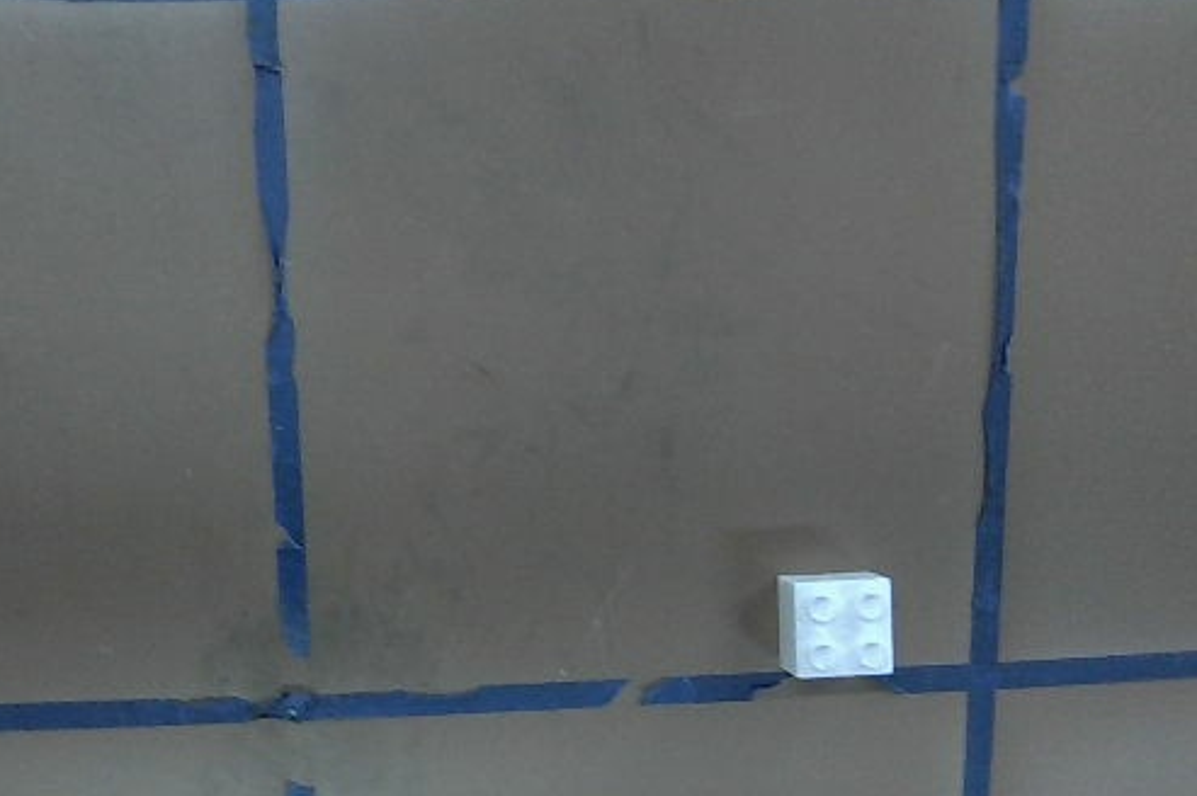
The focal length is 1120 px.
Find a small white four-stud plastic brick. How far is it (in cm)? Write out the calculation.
Pixel: (836, 615)
Edge pixels: (779, 627), (891, 624)
Span in pixels = sqrt((891 - 779)^2 + (627 - 624)^2) = 112 px
Actual span: about 3.5 cm
Distance from the camera = focal length * actual span / span in pixels = 1120 * 3.5 / 112 = 35.0 cm
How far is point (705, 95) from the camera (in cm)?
35.9
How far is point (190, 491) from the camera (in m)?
0.373
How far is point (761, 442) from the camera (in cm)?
37.6
